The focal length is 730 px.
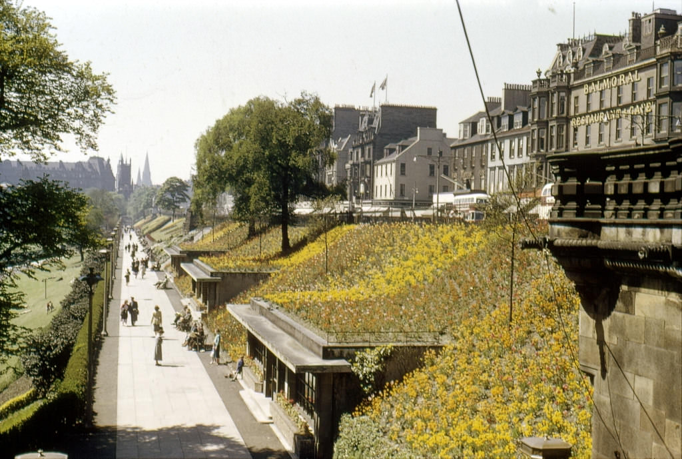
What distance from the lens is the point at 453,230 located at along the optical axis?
35156mm

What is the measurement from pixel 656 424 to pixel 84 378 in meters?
19.6

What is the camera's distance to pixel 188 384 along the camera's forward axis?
27641mm

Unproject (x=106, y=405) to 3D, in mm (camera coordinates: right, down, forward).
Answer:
(-7811, 5850, 24219)

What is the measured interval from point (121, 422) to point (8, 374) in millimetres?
19755

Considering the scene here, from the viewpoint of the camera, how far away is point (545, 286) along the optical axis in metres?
22.5

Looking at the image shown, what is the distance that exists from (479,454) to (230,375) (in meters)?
16.6

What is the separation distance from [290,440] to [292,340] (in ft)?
11.2

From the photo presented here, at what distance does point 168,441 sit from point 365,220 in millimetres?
29582

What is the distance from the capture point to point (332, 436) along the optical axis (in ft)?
65.3

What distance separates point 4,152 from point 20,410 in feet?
26.0

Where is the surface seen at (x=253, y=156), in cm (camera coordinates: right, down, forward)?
(-631, -523, 5244)

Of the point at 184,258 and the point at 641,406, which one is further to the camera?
the point at 184,258

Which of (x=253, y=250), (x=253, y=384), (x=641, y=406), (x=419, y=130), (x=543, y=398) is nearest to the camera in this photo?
(x=641, y=406)

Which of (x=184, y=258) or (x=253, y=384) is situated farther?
(x=184, y=258)

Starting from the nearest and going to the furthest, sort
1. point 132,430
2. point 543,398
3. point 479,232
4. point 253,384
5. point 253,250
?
point 543,398 < point 132,430 < point 253,384 < point 479,232 < point 253,250

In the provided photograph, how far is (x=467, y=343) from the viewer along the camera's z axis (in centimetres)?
2067

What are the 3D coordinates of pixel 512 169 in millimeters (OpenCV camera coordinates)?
(14431, -5044, 61250)

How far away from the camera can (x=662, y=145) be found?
8.29 m

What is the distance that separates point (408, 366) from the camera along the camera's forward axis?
2048cm

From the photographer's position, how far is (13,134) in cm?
2108

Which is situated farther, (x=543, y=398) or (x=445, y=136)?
(x=445, y=136)

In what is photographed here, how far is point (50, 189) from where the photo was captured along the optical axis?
2061cm
